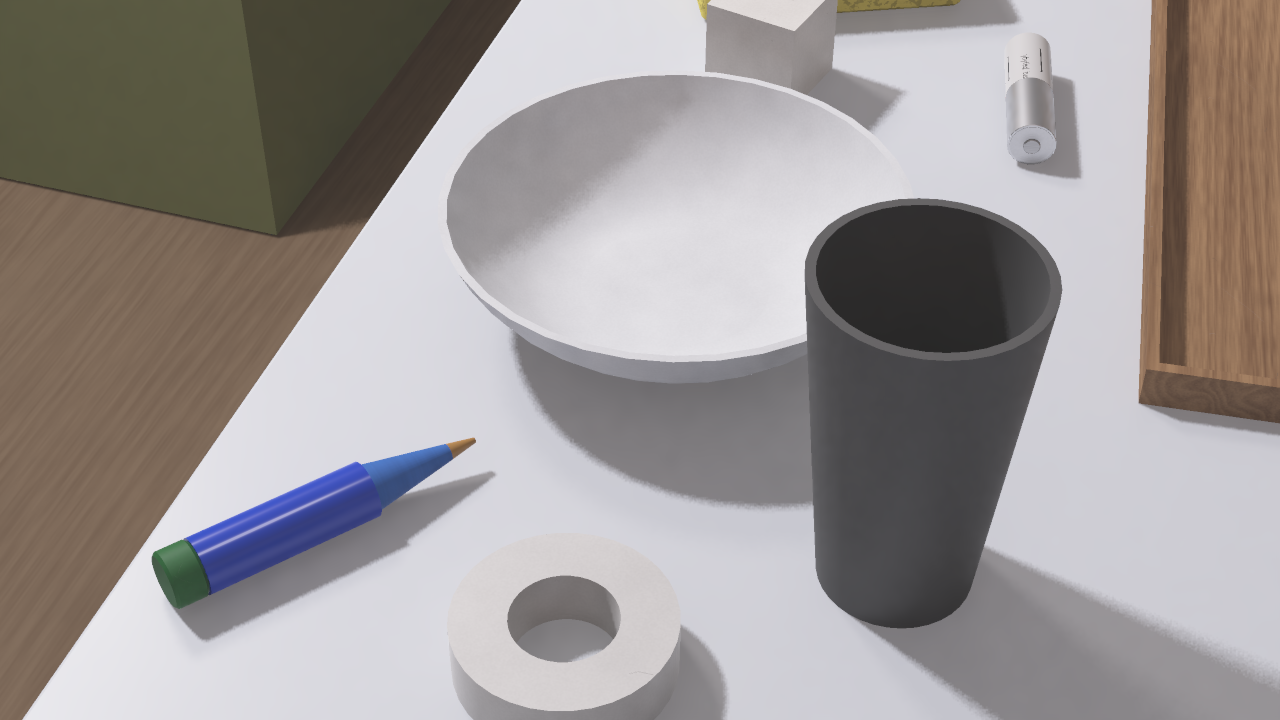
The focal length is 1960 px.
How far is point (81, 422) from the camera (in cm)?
175.5
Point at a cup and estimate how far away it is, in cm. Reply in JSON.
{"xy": [916, 411], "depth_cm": 50.5}
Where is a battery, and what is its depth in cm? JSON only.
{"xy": [1029, 99], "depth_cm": 74.6}
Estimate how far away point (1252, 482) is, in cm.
61.9
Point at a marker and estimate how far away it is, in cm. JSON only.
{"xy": [291, 523], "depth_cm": 58.2}
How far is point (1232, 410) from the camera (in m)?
0.64
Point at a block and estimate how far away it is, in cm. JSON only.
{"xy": [772, 40], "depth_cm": 75.3}
